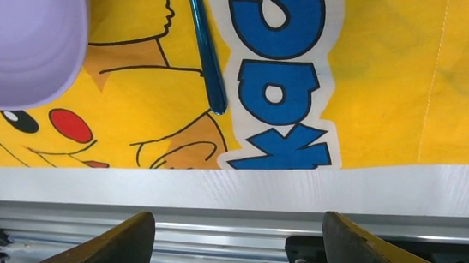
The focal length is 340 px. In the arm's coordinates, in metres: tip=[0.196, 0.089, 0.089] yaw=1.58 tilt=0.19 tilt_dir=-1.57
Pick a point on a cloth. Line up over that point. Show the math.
Cloth: pixel (386, 66)
Going straight down, the gripper lands at: (264, 106)
Error right in the picture ≈ 0.058 m
Error up in the picture ≈ 0.036 m
Picture right, in the arm's axes = (cos(yaw), sin(yaw)) = (cos(1.58), sin(1.58)) = (-0.009, 1.000)
Picture up, in the arm's axes = (-sin(yaw), cos(yaw)) = (-1.000, -0.009)
Move = error right × picture right + error up × picture up = 0.058 × (-0.009, 1.000) + 0.036 × (-1.000, -0.009) = (-0.037, 0.058) m
Target = tip + move = (0.196, 0.089) + (-0.037, 0.058) = (0.159, 0.147) m
Length of the move = √((-0.037)² + 0.058²) = 0.069 m
Lined up before the move (within 0.02 m)? 0.069 ≥ 0.02, so no
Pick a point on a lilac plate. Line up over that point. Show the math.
Lilac plate: pixel (29, 4)
Going straight down, the gripper lands at: (264, 106)
Error right in the picture ≈ -0.124 m
Error up in the picture ≈ 0.050 m
Picture right, in the arm's axes = (cos(yaw), sin(yaw)) = (cos(1.58), sin(1.58)) = (-0.009, 1.000)
Picture up, in the arm's axes = (-sin(yaw), cos(yaw)) = (-1.000, -0.009)
Move = error right × picture right + error up × picture up = -0.124 × (-0.009, 1.000) + 0.050 × (-1.000, -0.009) = (-0.049, -0.124) m
Target = tip + move = (0.196, 0.089) + (-0.049, -0.124) = (0.147, -0.035) m
Length of the move = √((-0.049)² + (-0.124)²) = 0.133 m
Lined up before the move (within 0.02 m)? 0.133 ≥ 0.02, so no
